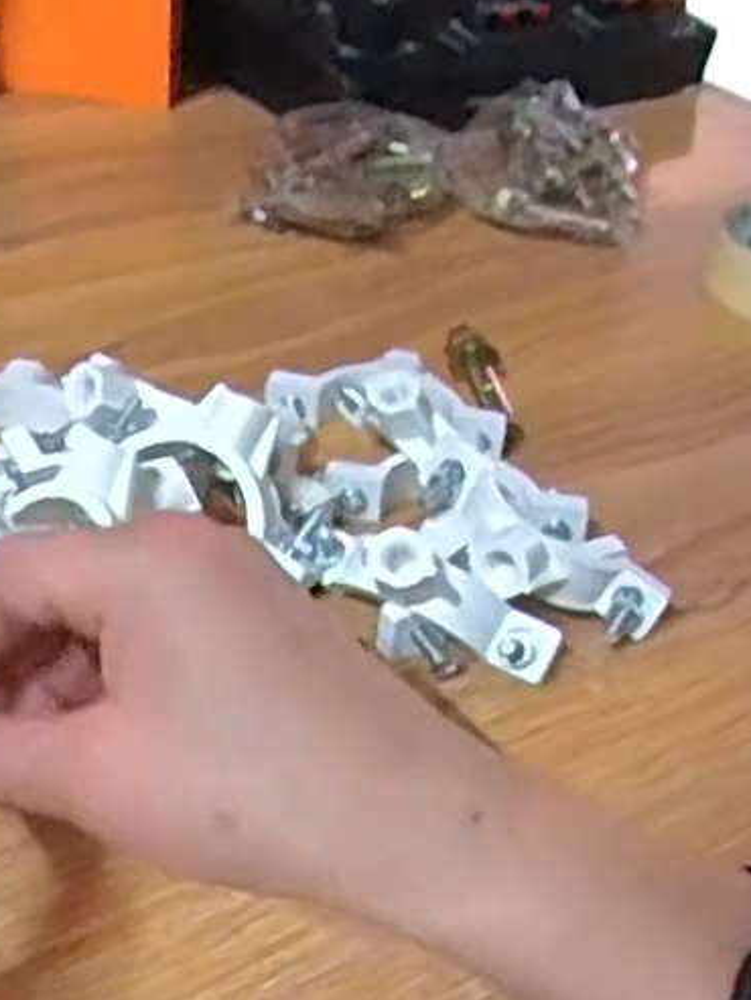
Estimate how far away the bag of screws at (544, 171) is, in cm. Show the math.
Edge pixels: (444, 161), (642, 161)
Actual size ≈ 10.2 cm
Size in pixels = 642 - 444 = 198 px
Focal length ≈ 1350 px
Depth = focal length · actual size / size in pixels = 1350 · 10.2 / 198 = 69.5 cm
